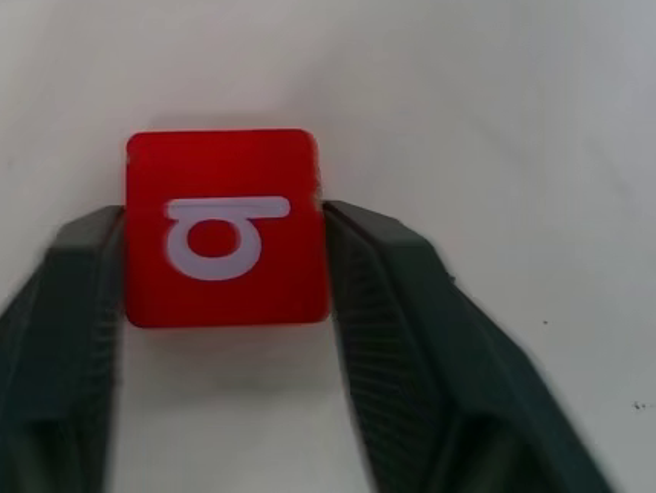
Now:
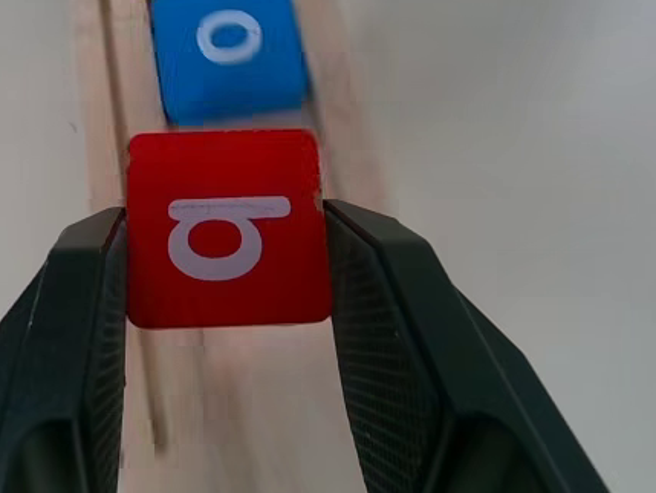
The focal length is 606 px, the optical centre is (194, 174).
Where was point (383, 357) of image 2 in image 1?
on the gripper
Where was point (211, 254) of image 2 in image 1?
moved
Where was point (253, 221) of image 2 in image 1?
moved
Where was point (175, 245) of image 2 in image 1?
moved
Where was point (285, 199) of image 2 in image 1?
moved
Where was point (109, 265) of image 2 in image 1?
on the gripper
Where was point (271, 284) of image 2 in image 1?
moved
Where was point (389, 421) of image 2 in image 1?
on the gripper
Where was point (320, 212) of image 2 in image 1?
on the gripper
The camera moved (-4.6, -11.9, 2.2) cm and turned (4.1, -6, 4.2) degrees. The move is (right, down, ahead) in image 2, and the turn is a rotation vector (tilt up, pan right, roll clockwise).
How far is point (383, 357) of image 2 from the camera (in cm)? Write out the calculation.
Match in image 1: it moves with the camera, so can't triangulate
Depth ≈ 7.0 cm
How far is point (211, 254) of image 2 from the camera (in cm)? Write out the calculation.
Match in image 1: it moved, so can't triangulate
Depth ≈ 9.3 cm
